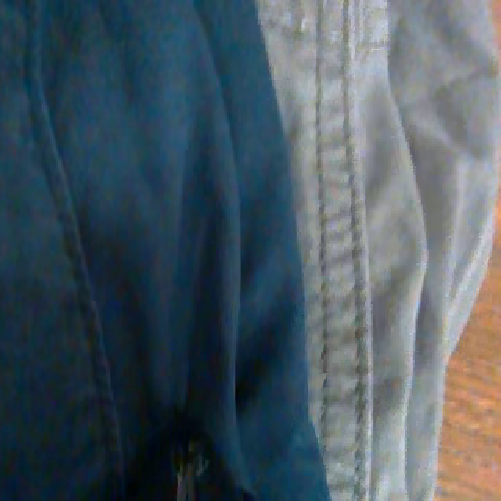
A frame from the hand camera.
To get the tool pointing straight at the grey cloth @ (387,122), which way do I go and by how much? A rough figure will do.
50 mm right; 52 mm up.
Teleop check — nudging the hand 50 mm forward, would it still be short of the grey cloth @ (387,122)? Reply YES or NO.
YES.
